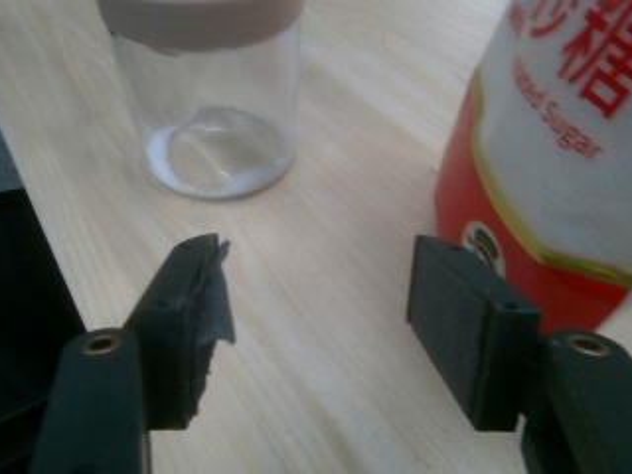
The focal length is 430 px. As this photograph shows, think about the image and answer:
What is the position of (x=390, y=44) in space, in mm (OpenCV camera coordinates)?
(52, -137, 310)

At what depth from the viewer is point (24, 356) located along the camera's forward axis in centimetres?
25.4

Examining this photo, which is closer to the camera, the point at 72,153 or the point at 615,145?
the point at 615,145

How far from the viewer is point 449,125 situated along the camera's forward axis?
0.840ft

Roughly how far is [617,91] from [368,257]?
0.112 meters

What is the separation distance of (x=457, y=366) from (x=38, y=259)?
312 millimetres

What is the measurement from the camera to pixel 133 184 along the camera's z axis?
209mm

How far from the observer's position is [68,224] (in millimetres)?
190

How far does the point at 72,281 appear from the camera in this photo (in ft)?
0.564

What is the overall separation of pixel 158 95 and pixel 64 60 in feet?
0.556

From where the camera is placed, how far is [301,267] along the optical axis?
0.606 ft

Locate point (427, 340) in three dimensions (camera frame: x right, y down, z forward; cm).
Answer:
(2.4, 2.3, 9.6)

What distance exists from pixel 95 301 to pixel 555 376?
16.1cm

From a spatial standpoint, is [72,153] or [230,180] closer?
[230,180]

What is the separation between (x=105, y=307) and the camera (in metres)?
0.166

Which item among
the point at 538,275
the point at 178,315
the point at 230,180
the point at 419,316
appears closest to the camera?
the point at 178,315

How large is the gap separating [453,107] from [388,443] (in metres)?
0.200

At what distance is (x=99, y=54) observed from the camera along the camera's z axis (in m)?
0.281

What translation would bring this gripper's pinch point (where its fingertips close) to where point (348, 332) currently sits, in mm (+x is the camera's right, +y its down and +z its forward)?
(14, 29, 56)

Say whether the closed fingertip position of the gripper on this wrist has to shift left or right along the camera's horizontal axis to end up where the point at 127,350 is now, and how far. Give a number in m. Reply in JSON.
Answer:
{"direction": "left", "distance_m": 0.027}

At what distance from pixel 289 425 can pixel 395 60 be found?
24.7cm

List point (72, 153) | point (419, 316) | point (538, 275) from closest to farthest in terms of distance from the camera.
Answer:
point (419, 316), point (538, 275), point (72, 153)

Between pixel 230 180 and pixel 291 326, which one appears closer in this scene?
pixel 291 326

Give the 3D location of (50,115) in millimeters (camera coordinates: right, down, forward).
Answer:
(-156, -71, 237)

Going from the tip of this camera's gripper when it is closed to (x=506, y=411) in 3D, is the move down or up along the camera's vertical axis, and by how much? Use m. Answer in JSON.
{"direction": "down", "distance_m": 0.021}

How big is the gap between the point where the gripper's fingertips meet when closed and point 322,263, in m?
0.075

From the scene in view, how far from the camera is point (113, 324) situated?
6.34 inches
